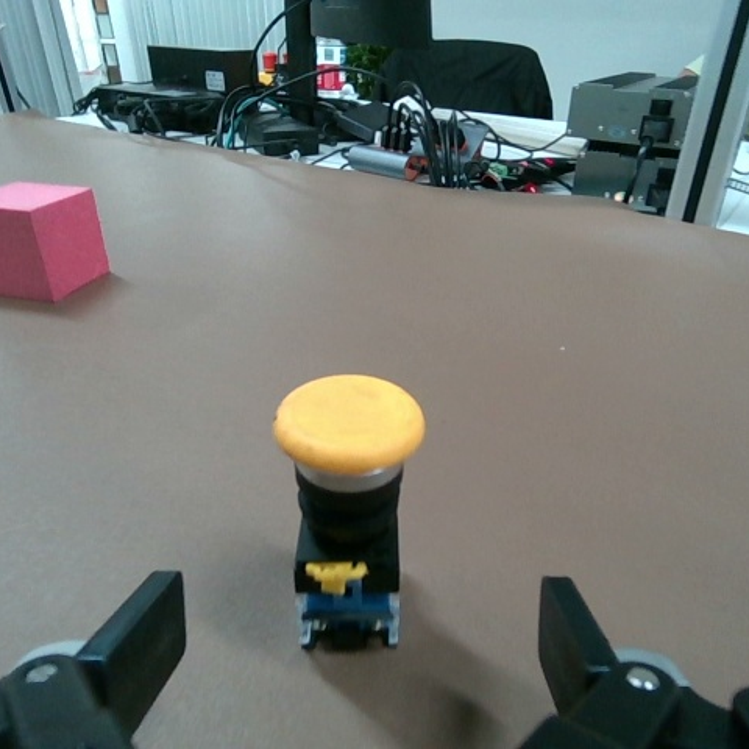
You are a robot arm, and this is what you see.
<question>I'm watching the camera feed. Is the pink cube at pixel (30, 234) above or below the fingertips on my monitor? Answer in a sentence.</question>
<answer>In the picture, the pink cube at pixel (30, 234) is above the fingertips.</answer>
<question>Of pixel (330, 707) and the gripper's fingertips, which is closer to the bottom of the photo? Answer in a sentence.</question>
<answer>Pixel (330, 707) is closer to the bottom edge than the gripper's fingertips.</answer>
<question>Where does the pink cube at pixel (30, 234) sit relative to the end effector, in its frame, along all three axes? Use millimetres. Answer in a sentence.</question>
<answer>I'd say 214mm to the left, 133mm up and 211mm forward.</answer>
